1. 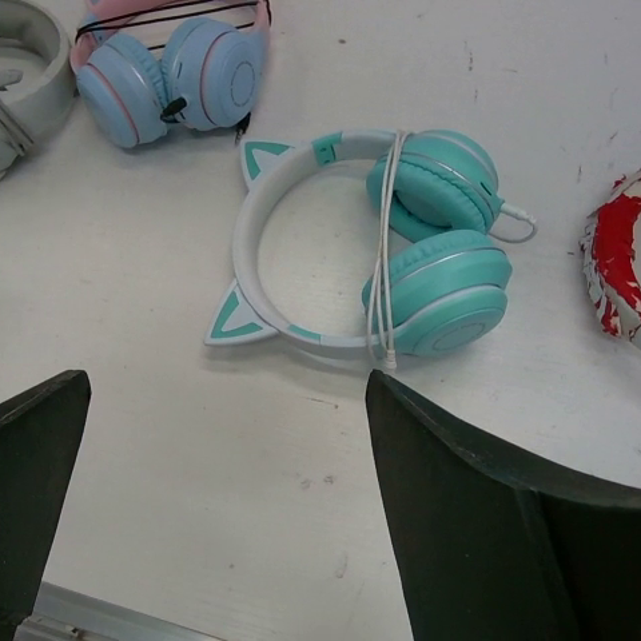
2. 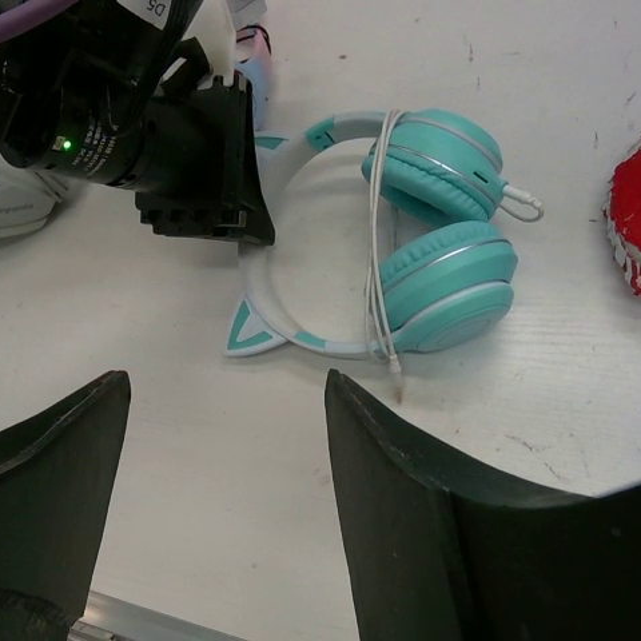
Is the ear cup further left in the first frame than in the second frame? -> Yes
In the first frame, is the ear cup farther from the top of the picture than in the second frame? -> No
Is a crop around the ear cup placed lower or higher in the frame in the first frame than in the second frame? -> Higher
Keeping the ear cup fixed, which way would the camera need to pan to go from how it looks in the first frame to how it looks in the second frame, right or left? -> Left
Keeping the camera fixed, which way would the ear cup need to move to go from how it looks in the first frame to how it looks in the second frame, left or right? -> Right
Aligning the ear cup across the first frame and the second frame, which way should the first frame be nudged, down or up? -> Down
